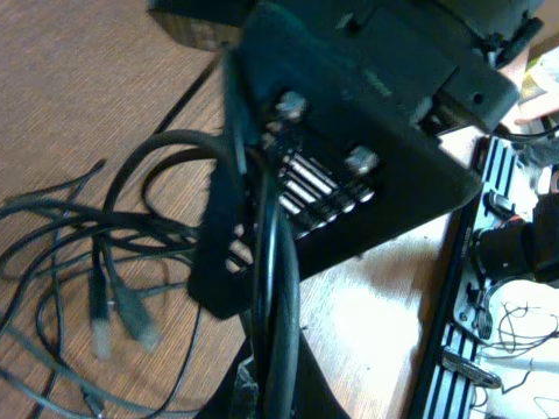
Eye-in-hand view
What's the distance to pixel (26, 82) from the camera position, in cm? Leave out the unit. 29.1
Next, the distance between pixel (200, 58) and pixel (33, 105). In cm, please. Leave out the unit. 15.2
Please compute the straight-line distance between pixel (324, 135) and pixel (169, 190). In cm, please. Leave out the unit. 25.6
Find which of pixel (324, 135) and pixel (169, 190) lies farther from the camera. pixel (169, 190)
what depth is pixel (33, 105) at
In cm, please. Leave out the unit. 28.9
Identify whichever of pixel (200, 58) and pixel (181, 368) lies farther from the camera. pixel (200, 58)
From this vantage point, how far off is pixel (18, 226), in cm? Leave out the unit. 26.6
